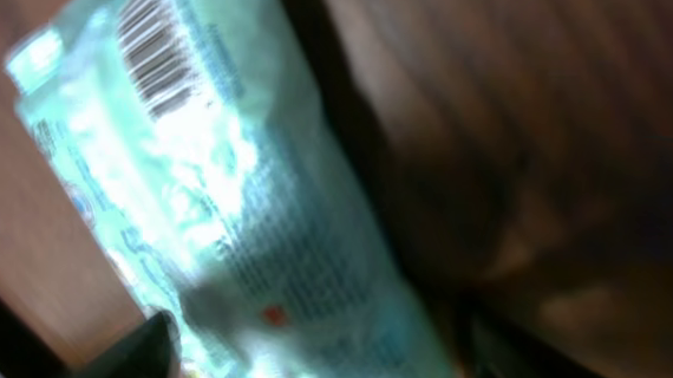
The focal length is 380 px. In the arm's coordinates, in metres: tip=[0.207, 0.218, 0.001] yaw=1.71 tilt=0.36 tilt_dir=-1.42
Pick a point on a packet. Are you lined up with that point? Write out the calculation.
Packet: at (169, 110)
Where the gripper would land: (308, 336)
Gap right in the image ~ -0.021 m
Gap up in the image ~ 0.058 m
Image right, in the arm's axes = (cos(yaw), sin(yaw)) = (cos(1.71), sin(1.71)) = (-0.139, 0.990)
Image up, in the arm's axes = (-sin(yaw), cos(yaw)) = (-0.990, -0.139)
Move = gap right * image right + gap up * image up = -0.021 * (-0.139, 0.990) + 0.058 * (-0.990, -0.139) = (-0.055, -0.029) m
Goal = tip + move = (0.207, 0.218) + (-0.055, -0.029) = (0.152, 0.189) m
Length of the move = sqrt((-0.055)**2 + (-0.029)**2) = 0.062 m
Lined up (within 0.02 m)? 0.062 >= 0.02, so no
